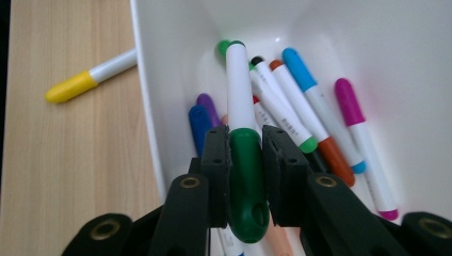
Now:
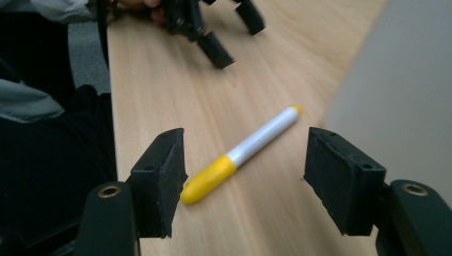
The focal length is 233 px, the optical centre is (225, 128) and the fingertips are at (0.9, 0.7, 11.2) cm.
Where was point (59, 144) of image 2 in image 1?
out of view
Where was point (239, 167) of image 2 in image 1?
[101, 82]
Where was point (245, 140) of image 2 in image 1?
[107, 62]
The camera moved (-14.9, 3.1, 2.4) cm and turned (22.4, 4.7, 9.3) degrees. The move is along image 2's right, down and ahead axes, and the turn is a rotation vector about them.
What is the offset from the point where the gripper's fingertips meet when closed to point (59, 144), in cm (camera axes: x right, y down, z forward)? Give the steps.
Same point in image 1: out of view, so can't triangulate
Estimated depth ≈ 23.9 cm
Right of the camera ≈ -17.3 cm
Down from the camera ≈ 1.7 cm
From the fingertips = (right, down, depth) - fingertips = (-17.3, 1.7, 23.9) - (0.9, 0.7, 11.2) = (-18.2, 1.0, 12.7) cm
If I closed now, would that point be between the fingertips? no
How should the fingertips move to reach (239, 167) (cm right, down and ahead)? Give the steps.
Same point in image 1: (101, 82)
Lens distortion: small
Without the rotation = (101, 82) rotated by (-22.4, -4.7, -9.3) degrees = (74, 198)
Parallax in x = 74 - 239 = -165 px
Pixels from centre = 74 - 225 = -151 px
Depth = (focal length × move right - pixels from centre × move ahead) / parallax = (233 × (-14.9) - (-151) × 2.4) / (-165) = (-3471.7 - (-362.4)) / (-165) = -3109.3 / (-165) = 18.8 cm
Right of the camera = (x - centre x) × depth / focal length = (239 - 225) × 18.8 / 233 = 1.1 cm
Down from the camera = (y - centre y) × depth / focal length = (167 - 128) × 18.8 / 233 = 3.1 cm
From the fingertips = (right, down, depth) - fingertips = (1.1, 3.1, 18.8) - (0.9, 0.7, 11.2) = (0.2, 2.4, 7.6) cm
If I closed now, would that point be between the fingertips? no
